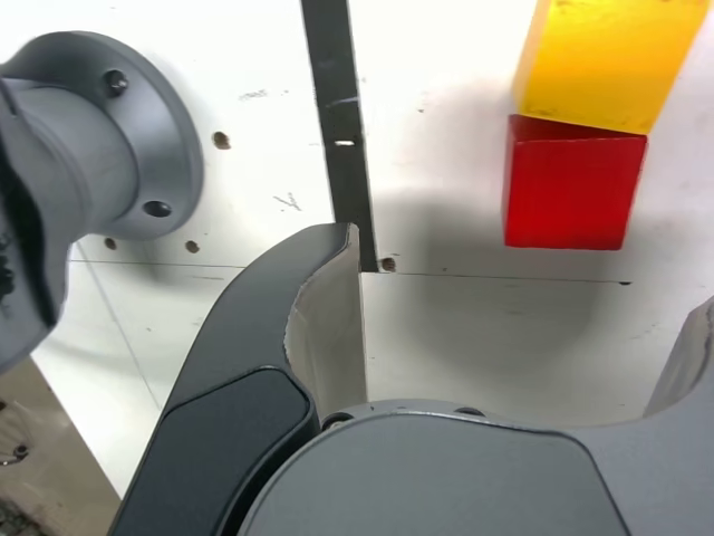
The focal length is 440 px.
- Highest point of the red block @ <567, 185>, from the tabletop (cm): 4.1
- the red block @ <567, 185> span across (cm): 4.2
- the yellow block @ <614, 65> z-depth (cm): 12.5
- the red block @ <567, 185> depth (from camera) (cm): 14.6
